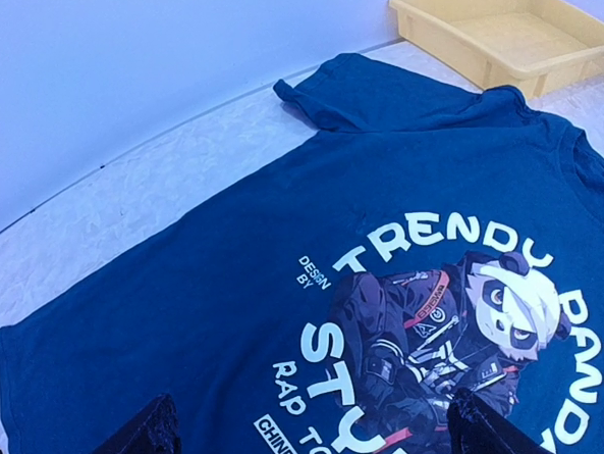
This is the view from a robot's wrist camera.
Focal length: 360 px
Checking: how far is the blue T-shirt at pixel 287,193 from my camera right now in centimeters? around 31.2 cm
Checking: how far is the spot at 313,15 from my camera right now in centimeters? around 41.1 cm
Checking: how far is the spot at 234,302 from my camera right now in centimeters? around 25.8 cm
